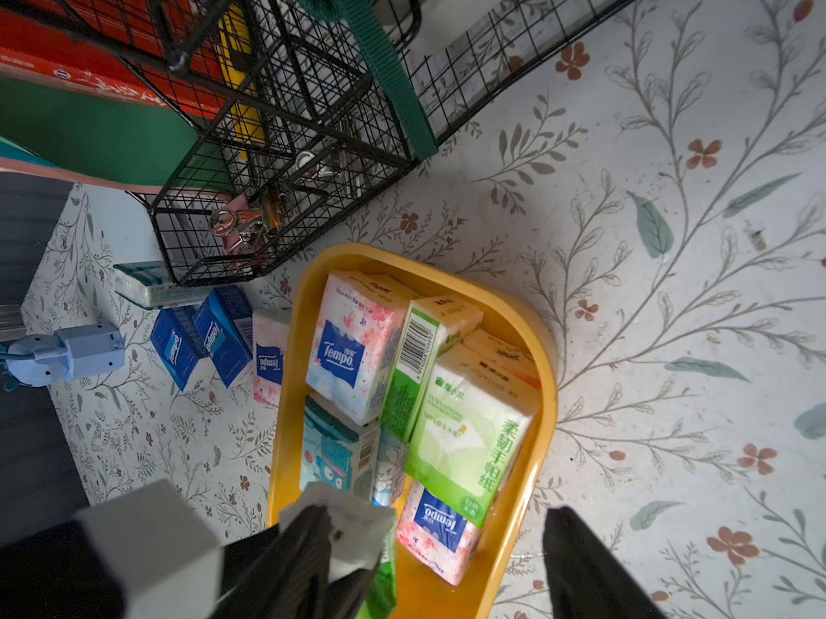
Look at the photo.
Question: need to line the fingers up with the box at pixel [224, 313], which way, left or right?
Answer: left

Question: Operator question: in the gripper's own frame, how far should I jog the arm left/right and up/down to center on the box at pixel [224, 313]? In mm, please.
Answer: left by 202 / down by 64

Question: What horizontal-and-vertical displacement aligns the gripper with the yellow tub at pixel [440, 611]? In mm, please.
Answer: left by 1 / down by 202

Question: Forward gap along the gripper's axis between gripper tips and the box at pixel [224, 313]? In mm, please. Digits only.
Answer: 241

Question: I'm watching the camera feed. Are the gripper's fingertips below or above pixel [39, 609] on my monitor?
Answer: above

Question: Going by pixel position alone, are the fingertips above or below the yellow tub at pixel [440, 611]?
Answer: above

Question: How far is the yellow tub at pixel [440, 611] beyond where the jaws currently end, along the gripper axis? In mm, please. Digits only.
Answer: 83

